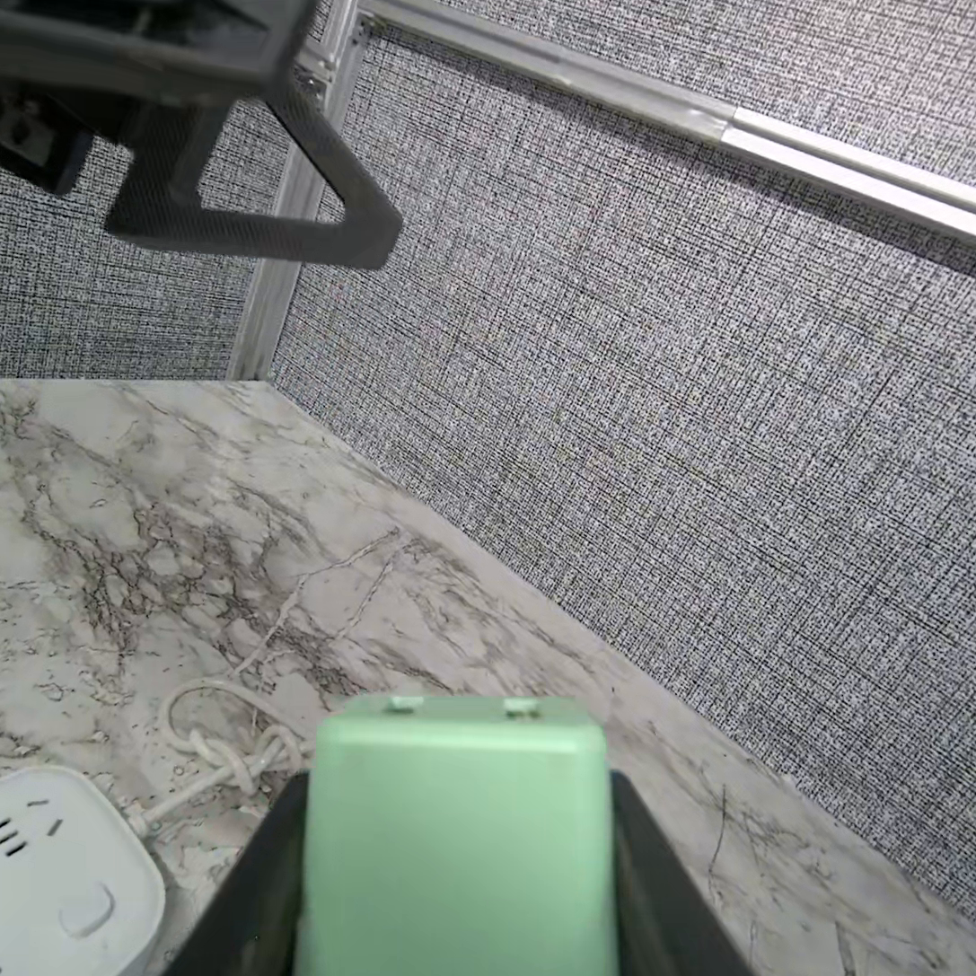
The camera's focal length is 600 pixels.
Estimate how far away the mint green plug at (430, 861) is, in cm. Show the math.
True span ≈ 3.7 cm
Endpoints: (303, 861), (611, 861)
Span in pixels = 611 - 303 = 308 px
Depth = focal length * true span / span in pixels = 600 * 3.7 / 308 = 7.2 cm
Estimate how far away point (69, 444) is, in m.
0.568
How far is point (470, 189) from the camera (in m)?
0.717
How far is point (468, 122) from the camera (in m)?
0.714
